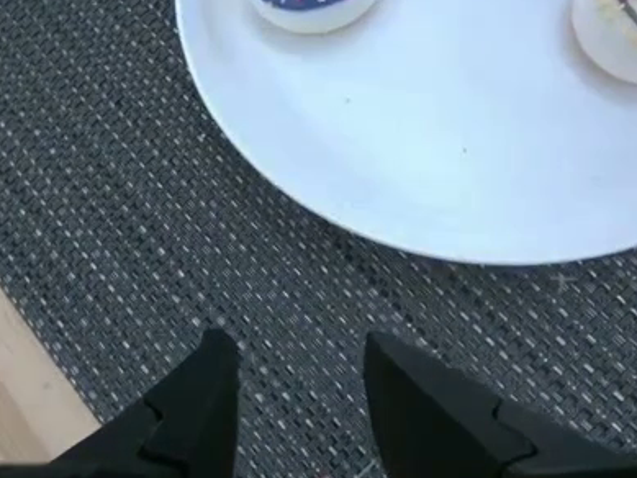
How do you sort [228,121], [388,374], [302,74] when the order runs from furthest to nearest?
[302,74], [228,121], [388,374]

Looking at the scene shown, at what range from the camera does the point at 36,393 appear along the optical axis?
0.17 m

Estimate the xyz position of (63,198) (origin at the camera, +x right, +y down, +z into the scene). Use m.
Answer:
(-0.092, -0.015, 0.183)

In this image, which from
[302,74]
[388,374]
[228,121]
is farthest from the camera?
[302,74]

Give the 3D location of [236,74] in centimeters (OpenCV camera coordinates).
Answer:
(-2.7, -5.4, 17.5)

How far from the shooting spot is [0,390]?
0.17 m

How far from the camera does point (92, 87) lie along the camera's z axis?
0.19m

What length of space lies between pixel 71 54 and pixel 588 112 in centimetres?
18.1

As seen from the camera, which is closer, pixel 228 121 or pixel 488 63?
pixel 228 121

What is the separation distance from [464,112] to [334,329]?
0.268 feet

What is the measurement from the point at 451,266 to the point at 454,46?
73 millimetres

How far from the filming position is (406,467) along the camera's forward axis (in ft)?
0.28

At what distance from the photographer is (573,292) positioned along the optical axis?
171 mm

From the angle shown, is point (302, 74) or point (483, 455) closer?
point (483, 455)

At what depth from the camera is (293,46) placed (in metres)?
0.19

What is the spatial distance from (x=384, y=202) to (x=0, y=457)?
0.15 metres

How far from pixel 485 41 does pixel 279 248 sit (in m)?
0.10

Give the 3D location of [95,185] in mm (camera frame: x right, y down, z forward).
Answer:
(-80, -19, 184)

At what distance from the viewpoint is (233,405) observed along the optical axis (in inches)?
3.46

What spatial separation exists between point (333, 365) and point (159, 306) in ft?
0.20

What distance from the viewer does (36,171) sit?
0.19m

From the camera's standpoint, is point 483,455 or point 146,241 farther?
point 146,241

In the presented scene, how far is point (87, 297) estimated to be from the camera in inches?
6.86
